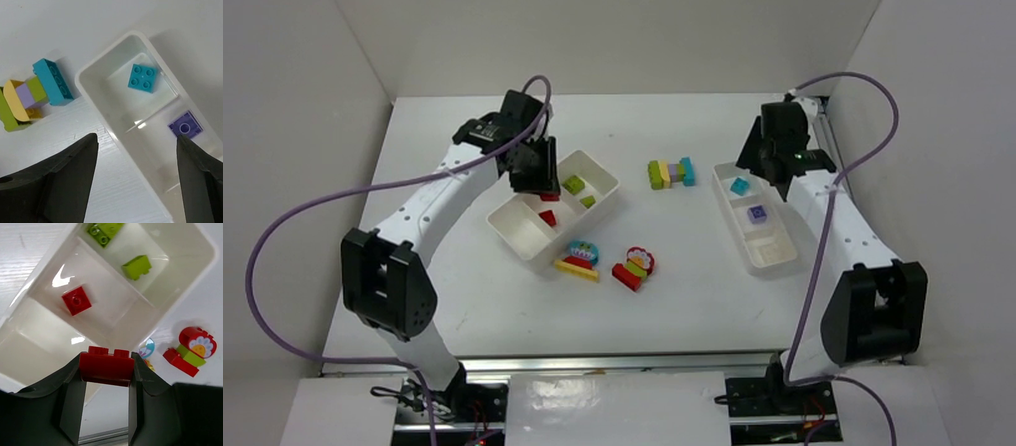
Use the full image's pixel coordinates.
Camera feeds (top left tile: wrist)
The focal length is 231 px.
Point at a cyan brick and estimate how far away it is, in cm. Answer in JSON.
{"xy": [143, 78], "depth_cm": 29.8}
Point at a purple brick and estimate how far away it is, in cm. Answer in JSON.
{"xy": [185, 127], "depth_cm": 28.7}
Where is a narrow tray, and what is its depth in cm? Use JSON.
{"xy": [106, 53], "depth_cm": 26.2}
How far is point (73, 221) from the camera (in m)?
0.10
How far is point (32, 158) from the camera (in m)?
0.34
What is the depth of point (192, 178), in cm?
9.9
